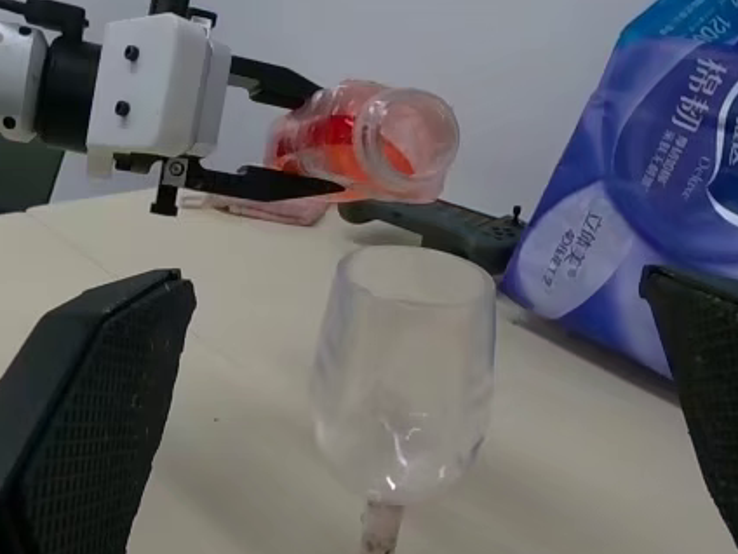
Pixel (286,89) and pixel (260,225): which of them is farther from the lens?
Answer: pixel (260,225)
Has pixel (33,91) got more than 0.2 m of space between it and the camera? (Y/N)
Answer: Y
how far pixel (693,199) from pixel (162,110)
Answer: about 0.431 m
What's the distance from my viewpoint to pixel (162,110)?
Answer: about 0.231 m
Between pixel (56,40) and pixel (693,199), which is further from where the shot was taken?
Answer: pixel (693,199)
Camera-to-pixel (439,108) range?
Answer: about 0.270 m
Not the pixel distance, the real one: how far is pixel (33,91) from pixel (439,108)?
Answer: about 0.168 m
